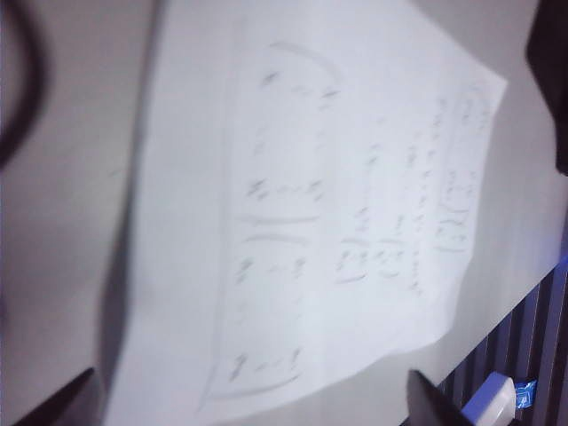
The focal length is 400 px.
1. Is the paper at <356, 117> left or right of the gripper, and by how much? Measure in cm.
Right: 4.1 centimeters.
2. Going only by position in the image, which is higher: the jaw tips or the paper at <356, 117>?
The paper at <356, 117>.
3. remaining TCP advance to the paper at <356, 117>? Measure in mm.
143 millimeters.
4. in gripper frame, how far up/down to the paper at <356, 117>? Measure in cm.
Up: 2.2 centimeters.
